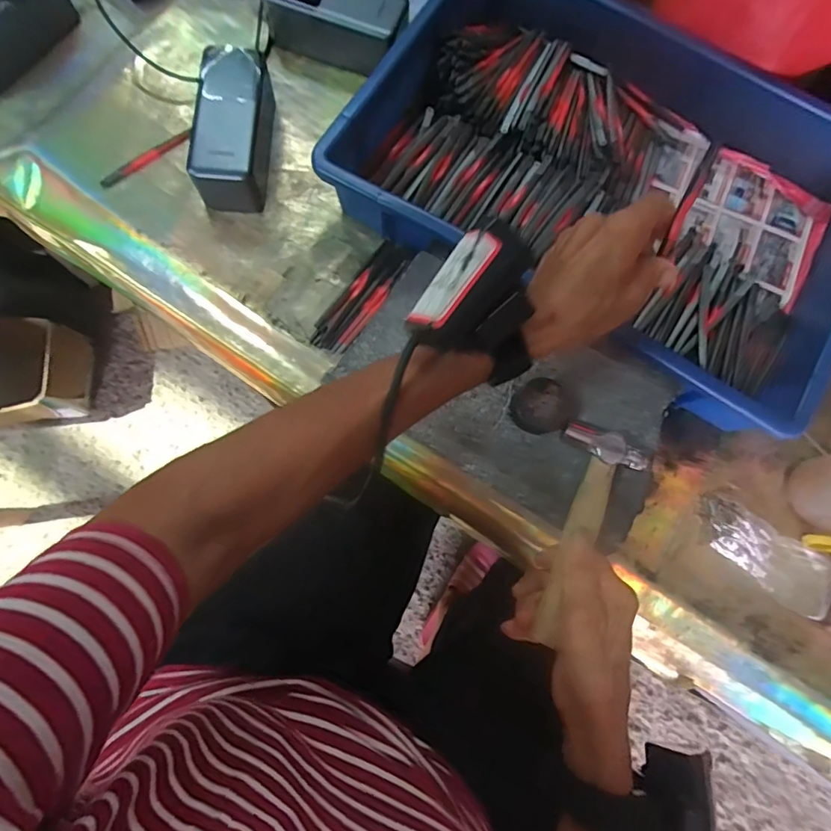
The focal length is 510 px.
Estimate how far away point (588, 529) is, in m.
0.34
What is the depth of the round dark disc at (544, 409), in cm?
36.8
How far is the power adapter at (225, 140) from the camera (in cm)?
44.6
